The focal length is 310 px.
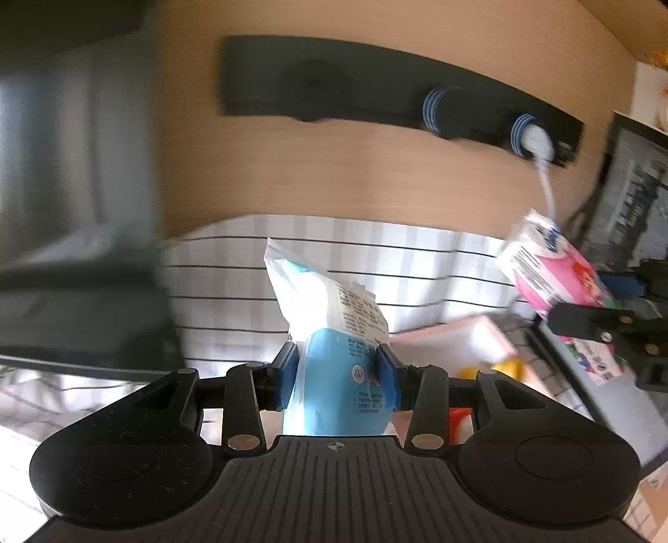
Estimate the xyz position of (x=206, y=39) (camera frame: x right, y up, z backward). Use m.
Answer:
(-0.128, 0.234, -0.222)

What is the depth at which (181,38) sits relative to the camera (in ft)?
0.702

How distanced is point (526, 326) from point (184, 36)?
640 mm

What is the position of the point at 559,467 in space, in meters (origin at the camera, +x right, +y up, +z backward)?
(0.044, -0.038, -0.040)

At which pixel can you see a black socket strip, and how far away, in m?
(376, 87), 0.276 m

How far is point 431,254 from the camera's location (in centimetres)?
40.2

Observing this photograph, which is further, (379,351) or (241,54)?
(241,54)

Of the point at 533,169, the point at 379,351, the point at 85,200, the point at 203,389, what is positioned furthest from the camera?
the point at 533,169

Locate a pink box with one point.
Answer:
[455, 342]

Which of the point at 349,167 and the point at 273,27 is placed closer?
the point at 273,27

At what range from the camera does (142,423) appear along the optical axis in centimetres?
5.8

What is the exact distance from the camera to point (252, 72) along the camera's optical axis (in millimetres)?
247

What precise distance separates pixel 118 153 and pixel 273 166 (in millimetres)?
180

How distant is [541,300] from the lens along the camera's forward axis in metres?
0.144

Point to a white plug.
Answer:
(536,140)

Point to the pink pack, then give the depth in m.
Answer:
(551, 271), 0.137 m

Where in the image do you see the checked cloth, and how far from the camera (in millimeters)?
[234,288], 350 millimeters

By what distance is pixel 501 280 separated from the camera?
436 mm

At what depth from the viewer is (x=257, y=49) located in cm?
23.5

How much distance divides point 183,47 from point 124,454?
0.337 metres

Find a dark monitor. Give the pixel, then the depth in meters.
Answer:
(74,217), 0.168 meters

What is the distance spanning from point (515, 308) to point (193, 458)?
52.8 centimetres

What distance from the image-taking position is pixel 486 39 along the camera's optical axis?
0.842 feet
